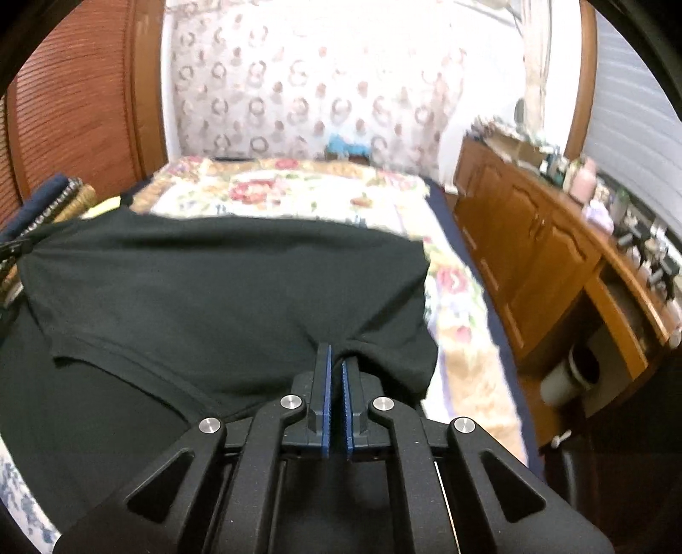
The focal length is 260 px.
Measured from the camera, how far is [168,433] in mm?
123

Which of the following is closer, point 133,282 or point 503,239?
point 133,282

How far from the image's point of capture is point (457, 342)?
0.520m

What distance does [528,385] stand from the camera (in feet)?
3.145

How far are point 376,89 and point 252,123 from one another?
96.3 centimetres

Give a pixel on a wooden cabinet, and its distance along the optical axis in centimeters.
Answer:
(533, 256), 93.8 centimeters

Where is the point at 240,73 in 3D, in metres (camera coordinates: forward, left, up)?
(1.408, 0.699, 1.565)

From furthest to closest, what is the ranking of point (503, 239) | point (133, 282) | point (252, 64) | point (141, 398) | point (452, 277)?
point (252, 64) > point (503, 239) > point (452, 277) > point (133, 282) > point (141, 398)

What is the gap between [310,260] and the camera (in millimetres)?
240

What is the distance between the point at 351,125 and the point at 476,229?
1155 millimetres

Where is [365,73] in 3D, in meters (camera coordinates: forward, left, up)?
(1.411, -0.222, 1.480)

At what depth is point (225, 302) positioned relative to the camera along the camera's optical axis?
19.8 centimetres

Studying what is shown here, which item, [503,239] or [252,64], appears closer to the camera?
[503,239]

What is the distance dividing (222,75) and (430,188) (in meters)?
1.747

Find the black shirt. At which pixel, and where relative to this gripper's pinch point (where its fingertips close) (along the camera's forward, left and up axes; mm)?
(222,298), offset (70, 91, 24)

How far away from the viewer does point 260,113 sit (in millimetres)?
1642

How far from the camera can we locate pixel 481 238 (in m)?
1.465

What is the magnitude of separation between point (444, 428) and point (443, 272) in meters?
0.694

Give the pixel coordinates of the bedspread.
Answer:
[452,298]

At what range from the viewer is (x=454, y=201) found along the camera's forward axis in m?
1.839
